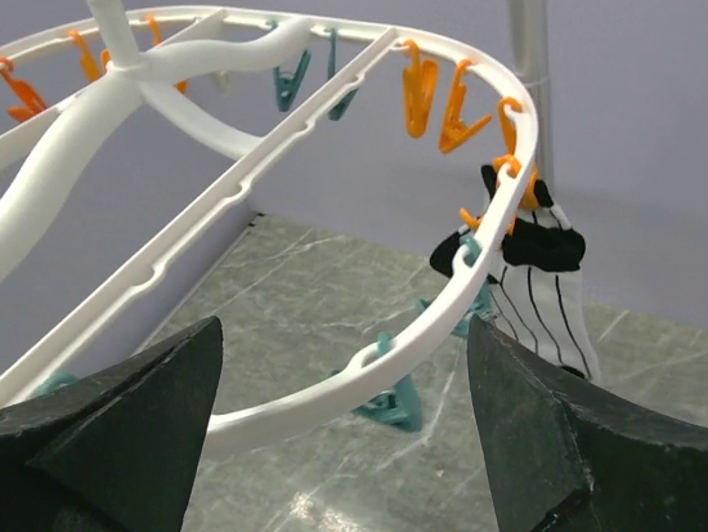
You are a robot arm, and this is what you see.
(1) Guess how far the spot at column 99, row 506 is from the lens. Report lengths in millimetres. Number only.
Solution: 82
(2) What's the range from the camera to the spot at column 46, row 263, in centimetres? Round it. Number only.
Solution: 70
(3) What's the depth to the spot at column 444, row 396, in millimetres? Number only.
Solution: 620
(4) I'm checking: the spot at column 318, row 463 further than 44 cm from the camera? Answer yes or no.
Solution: Yes.
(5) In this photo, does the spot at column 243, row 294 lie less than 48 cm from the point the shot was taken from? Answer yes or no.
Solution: No.
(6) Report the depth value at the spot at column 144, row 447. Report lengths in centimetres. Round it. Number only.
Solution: 10
